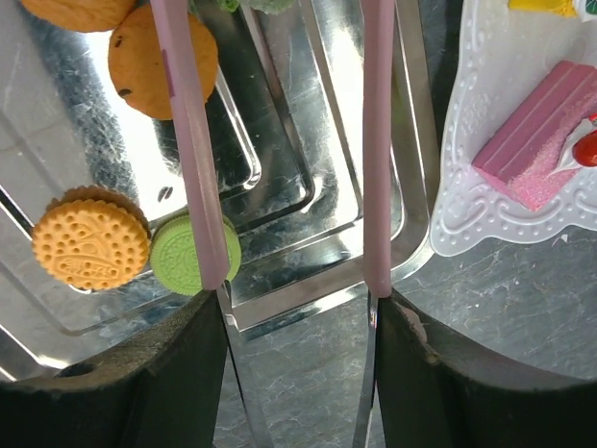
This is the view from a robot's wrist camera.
If I poke the left side of the round orange biscuit located at 91,240, as seen in the image, does it move closer to the pink cake located at 581,90?
=> yes
A bar sliding in from the right side of the image would reach which one last, the pink cake located at 581,90 or the round orange biscuit located at 91,240?
=> the round orange biscuit
